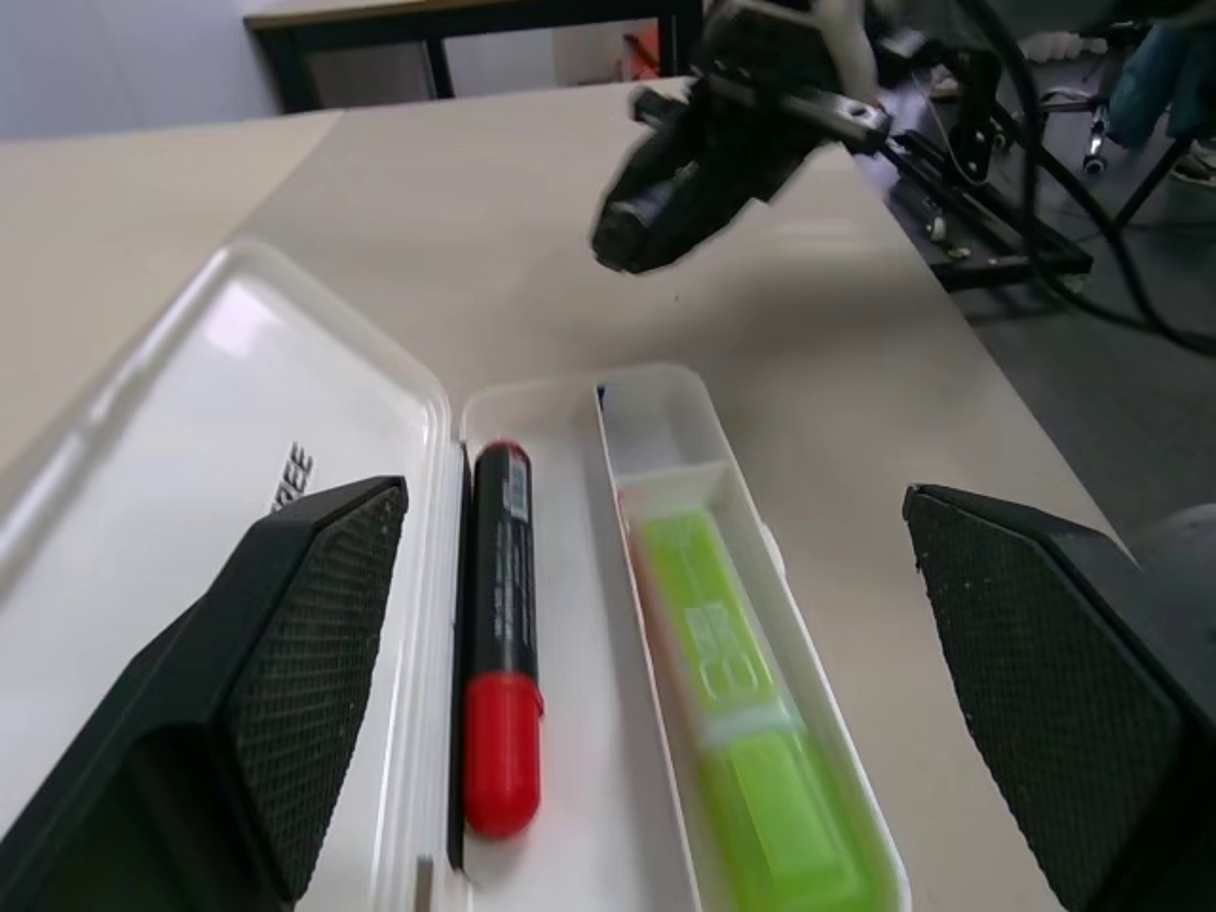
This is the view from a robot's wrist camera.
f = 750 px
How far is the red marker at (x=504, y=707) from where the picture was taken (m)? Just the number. 0.172
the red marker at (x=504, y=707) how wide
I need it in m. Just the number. 0.016
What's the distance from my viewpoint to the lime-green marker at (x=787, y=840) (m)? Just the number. 0.144
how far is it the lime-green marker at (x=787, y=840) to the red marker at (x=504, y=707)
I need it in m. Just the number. 0.067
